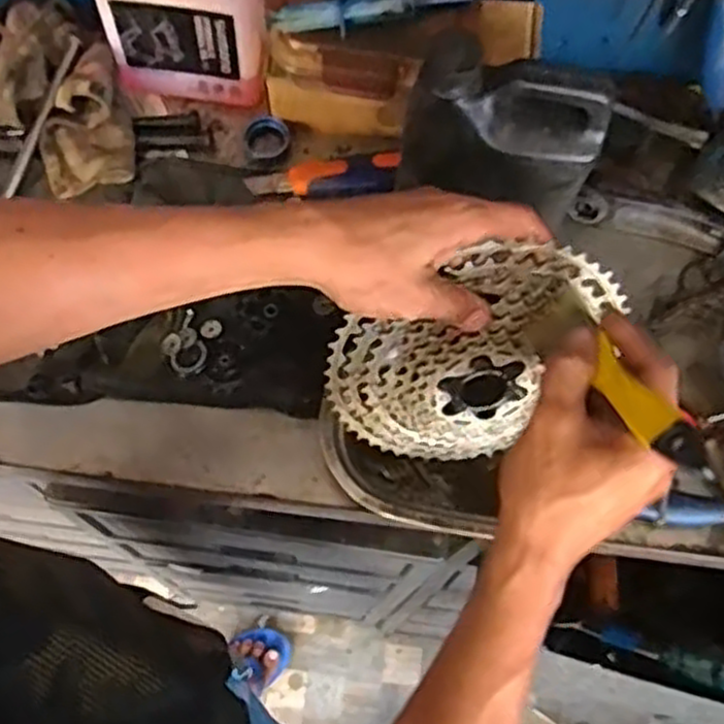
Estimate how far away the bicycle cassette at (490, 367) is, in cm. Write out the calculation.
Endpoints: (324, 396), (625, 298)
True size ≈ 20.9 cm
Size in the image = √((625 − 324)² + (396 − 298)²) = 317 px
Focal length ≈ 790 px
Depth = focal length × true size / size in the image = 790 × 20.9 / 317 = 52.1 cm
